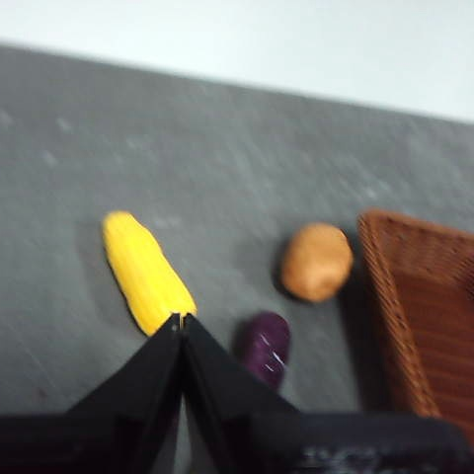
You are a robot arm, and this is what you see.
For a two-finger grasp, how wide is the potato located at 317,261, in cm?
approximately 5.9cm
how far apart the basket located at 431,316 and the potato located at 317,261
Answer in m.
approximately 0.157m
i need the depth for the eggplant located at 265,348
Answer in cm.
approximately 33.0cm
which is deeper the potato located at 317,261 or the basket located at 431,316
the basket
